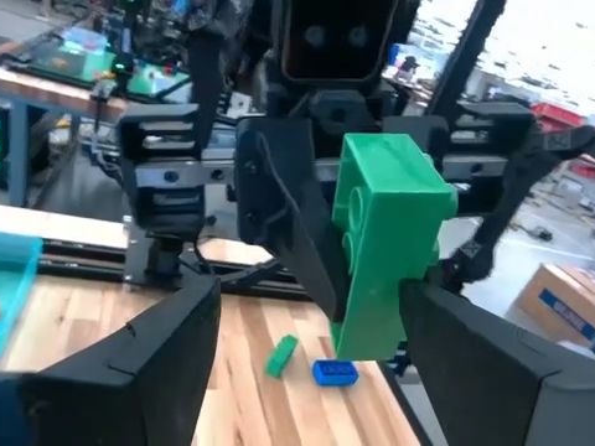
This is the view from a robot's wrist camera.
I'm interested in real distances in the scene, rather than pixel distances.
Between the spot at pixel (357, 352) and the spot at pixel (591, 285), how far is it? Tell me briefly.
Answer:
They're about 3.317 metres apart.
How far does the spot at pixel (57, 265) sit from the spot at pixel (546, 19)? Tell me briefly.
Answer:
Approximately 4.825 metres.
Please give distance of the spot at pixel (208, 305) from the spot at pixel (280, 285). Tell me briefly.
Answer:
It's about 0.691 metres.
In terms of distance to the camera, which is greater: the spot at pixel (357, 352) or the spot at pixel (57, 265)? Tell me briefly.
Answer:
the spot at pixel (57, 265)
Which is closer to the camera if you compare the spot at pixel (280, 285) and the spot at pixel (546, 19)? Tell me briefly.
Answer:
The spot at pixel (280, 285) is nearer.
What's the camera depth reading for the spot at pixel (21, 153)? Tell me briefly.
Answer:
1.582 metres, roughly.
